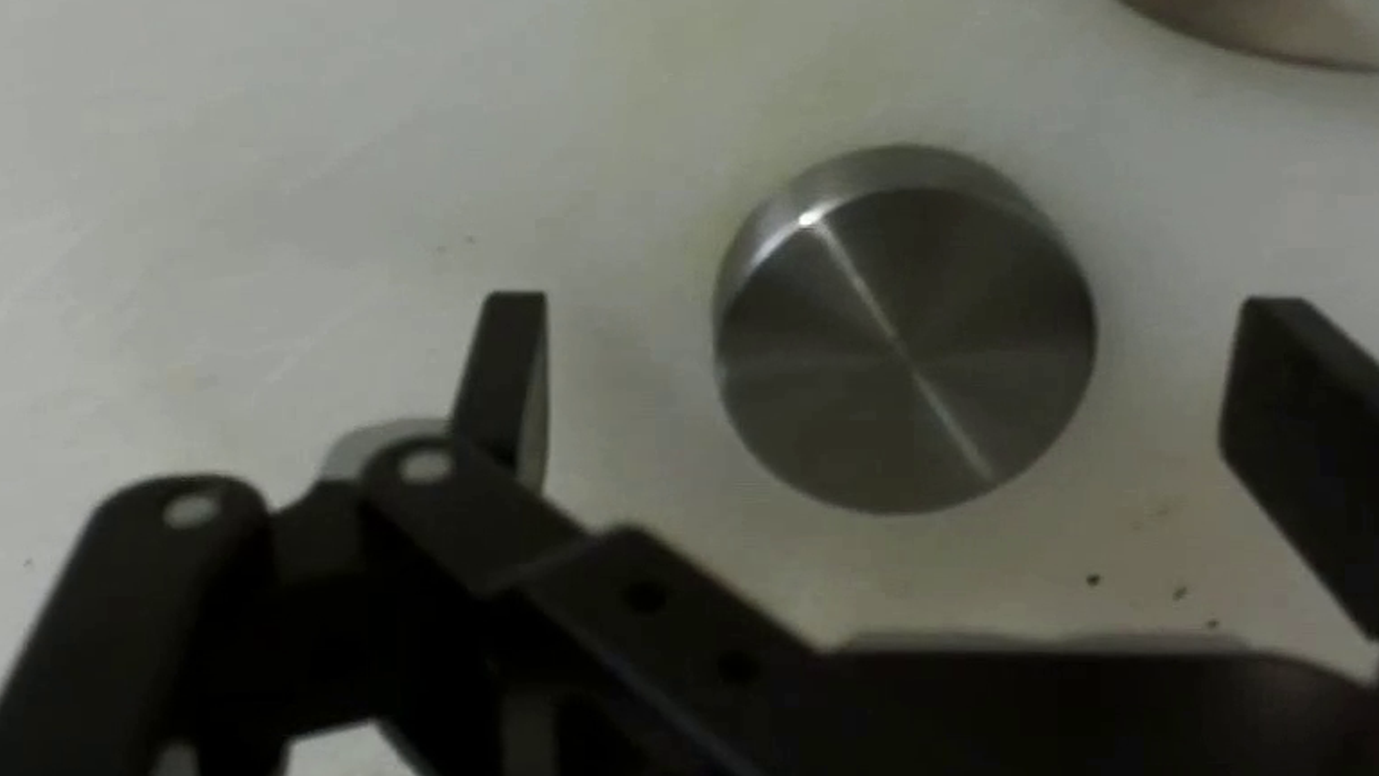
At what distance from the camera does the metal lid appear (inches)? Roughly is fine. Spell it out.
six inches
Before the grasp: does the metal lid fit within a 3 inches grip aperture? (Y/N)
Y
